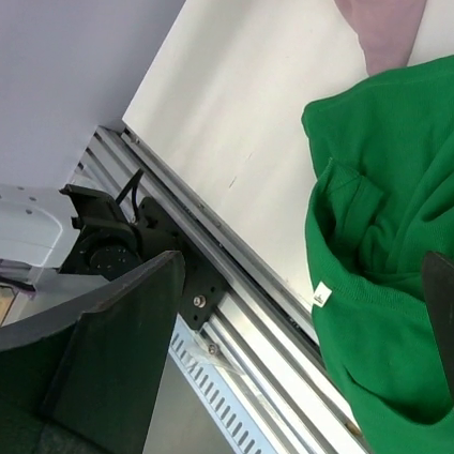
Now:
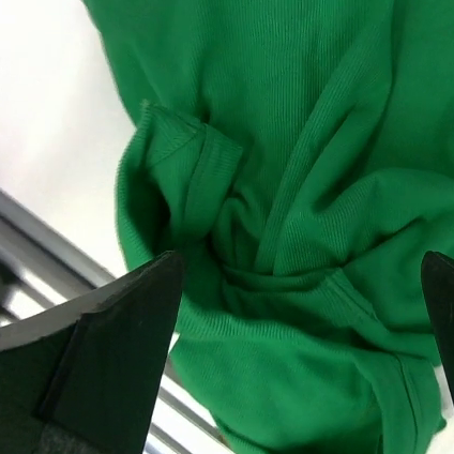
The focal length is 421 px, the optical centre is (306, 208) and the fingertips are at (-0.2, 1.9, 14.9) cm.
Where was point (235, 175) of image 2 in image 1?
[377, 209]
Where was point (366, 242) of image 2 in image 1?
out of view
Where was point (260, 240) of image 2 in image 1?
[389, 251]
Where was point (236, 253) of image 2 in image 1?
[373, 261]
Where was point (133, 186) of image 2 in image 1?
[318, 204]
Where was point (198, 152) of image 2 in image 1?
[356, 188]
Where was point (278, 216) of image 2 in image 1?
[402, 231]
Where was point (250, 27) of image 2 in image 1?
[393, 126]
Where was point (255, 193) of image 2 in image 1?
[389, 223]
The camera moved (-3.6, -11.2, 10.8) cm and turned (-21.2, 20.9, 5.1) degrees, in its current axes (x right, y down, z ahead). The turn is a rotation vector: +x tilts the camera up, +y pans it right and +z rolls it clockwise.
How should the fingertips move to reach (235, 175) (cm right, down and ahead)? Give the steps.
Same point in image 1: (377, 209)
Lens distortion: small
With the camera's turn undone = (377, 209) rotated by (21.2, -20.9, -5.1) degrees = (212, 44)
Disparity in y = 44 - 175 = -131 px
Pixels from centre = 44 - 208 = -164 px
Depth = (focal length · move down - pixels from centre · move ahead) / disparity = (421 · (-11.2) - (-164) · 10.8) / (-131) = (-4715.2 - (-1771.2)) / (-131) = -2944 / (-131) = 22.5 cm
Right of the camera = (x - centre x) · depth / focal length = (235 - 306) · 22.5 / 421 = -3.8 cm
Down from the camera = (y - centre y) · depth / focal length = (175 - 208) · 22.5 / 421 = -1.8 cm
From the fingertips = (right, down, depth) - fingertips = (-3.8, -1.8, 22.5) - (-0.2, 1.9, 14.9) = (-3.6, -3.7, 7.6) cm
Is that point where the fingertips would close? no
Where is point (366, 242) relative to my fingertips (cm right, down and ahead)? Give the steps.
Same point in image 1: out of view, so can't triangulate
Depth ≈ 22.0 cm
Right of the camera = (x - centre x) · depth / focal length = (366 - 306) · 22.0 / 421 = 3.1 cm
Down from the camera = (y - centre y) · depth / focal length = (242 - 208) · 22.0 / 421 = 1.8 cm
From the fingertips = (right, down, depth) - fingertips = (3.1, 1.8, 22.0) - (-0.2, 1.9, 14.9) = (3.3, -0.1, 7.1) cm
Is that point where the fingertips would close? no
